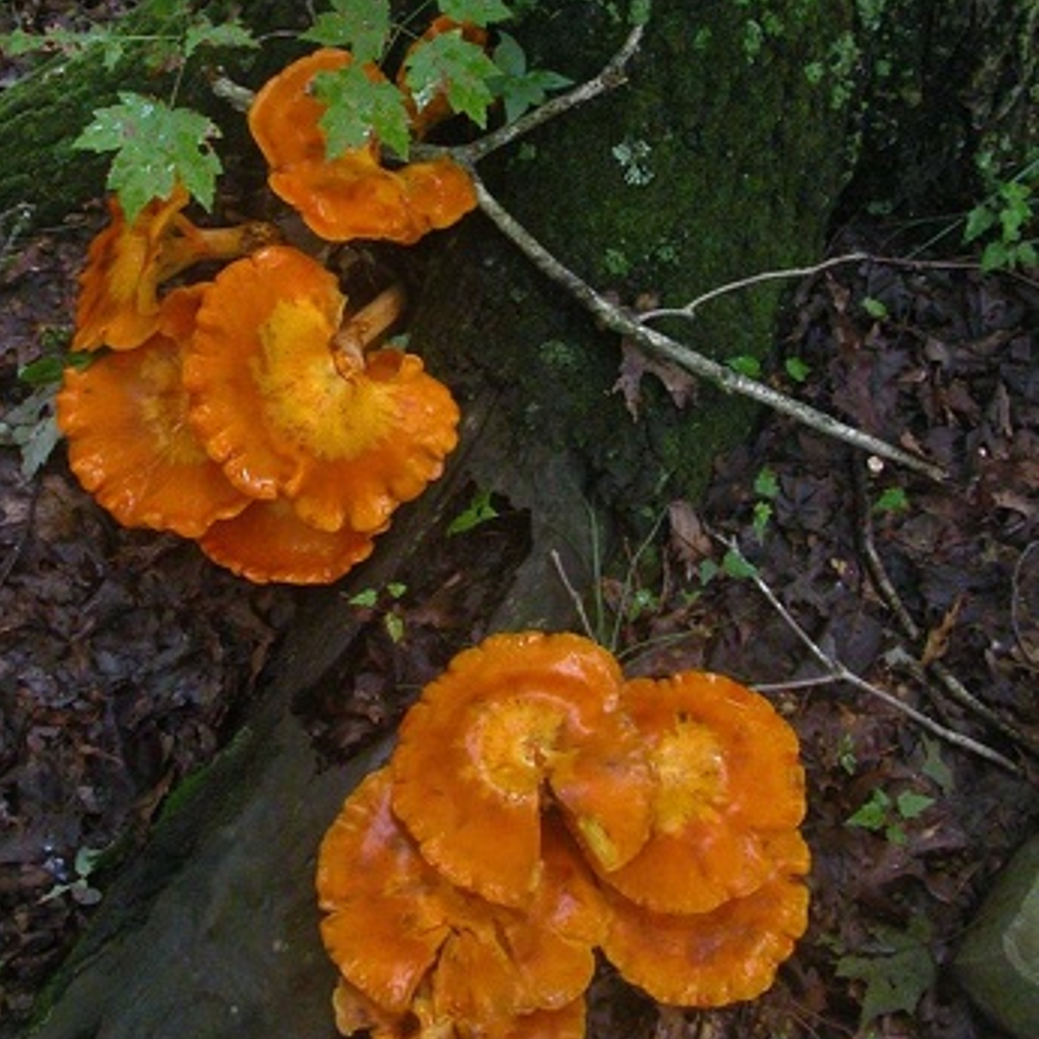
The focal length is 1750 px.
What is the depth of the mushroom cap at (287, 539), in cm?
133.5
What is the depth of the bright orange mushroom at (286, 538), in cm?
133.5
